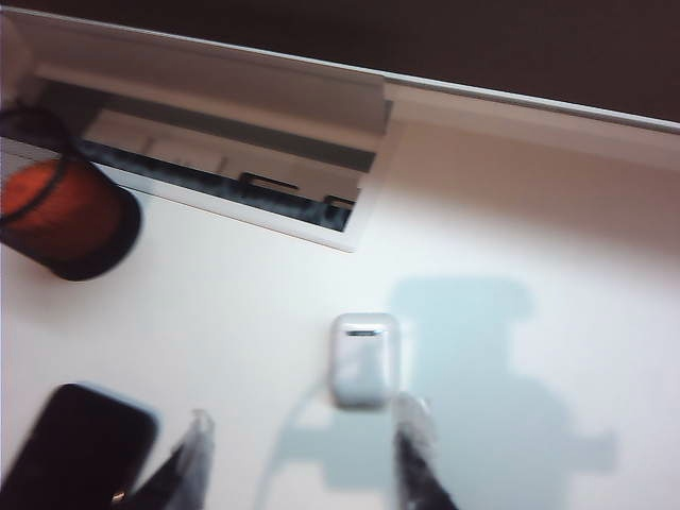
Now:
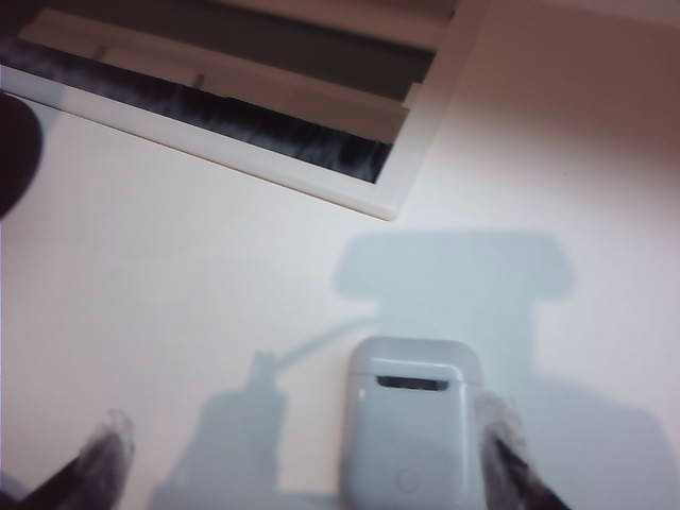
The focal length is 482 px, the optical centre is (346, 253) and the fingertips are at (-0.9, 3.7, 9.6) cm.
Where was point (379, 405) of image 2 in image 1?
[346, 345]
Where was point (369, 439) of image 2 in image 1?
[341, 361]
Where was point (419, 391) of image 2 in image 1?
[366, 337]
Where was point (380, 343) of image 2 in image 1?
[347, 316]
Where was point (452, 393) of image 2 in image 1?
[381, 337]
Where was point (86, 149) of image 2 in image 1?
[169, 218]
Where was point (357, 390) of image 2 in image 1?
[335, 339]
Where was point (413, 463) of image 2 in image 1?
[363, 371]
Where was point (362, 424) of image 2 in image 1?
[338, 354]
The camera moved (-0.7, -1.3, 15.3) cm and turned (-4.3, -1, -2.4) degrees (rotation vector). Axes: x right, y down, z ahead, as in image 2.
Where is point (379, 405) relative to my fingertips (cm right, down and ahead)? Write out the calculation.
In image 1: (346, 345)
Lens distortion: small
Without the rotation = (346, 345) rotated by (4.3, 1, 2.4) degrees = (351, 308)
Shift in y = 308 - 405 = -97 px
Pixels from centre = 308 - 253 = 55 px
Depth = (focal length × move down - pixels from centre × move ahead) / shift = (482 × (-1.3) - 55 × 15.3) / (-97) = (-626.6 - 841.5) / (-97) = -1468.1 / (-97) = 15.1 cm
Right of the camera = (x - centre x) × depth / focal length = (379 - 346) × 15.1 / 482 = 1.0 cm
Down from the camera = (y - centre y) × depth / focal length = (405 - 253) × 15.1 / 482 = 4.8 cm
From the fingertips = (right, down, depth) - fingertips = (1.0, 4.8, 15.1) - (-0.9, 3.7, 9.6) = (1.9, 1.1, 5.5) cm
If I closed now, would that point be between the fingertips? no
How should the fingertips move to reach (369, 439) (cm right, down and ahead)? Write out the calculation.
In image 1: (341, 361)
Lens distortion: small
Without the rotation = (341, 361) rotated by (4.3, 1, 2.4) degrees = (346, 323)
Shift in y = 323 - 439 = -116 px
Pixels from centre = 323 - 253 = 70 px
Depth = (focal length × move down - pixels from centre × move ahead) / shift = (482 × (-1.3) - 70 × 15.3) / (-116) = (-626.6 - 1071) / (-116) = -1697.6 / (-116) = 14.6 cm
Right of the camera = (x - centre x) × depth / focal length = (369 - 346) × 14.6 / 482 = 0.7 cm
Down from the camera = (y - centre y) × depth / focal length = (439 - 253) × 14.6 / 482 = 5.6 cm
From the fingertips = (right, down, depth) - fingertips = (0.7, 5.6, 14.6) - (-0.9, 3.7, 9.6) = (1.6, 1.9, 5.0) cm
If I closed now, would that point be between the fingertips? no
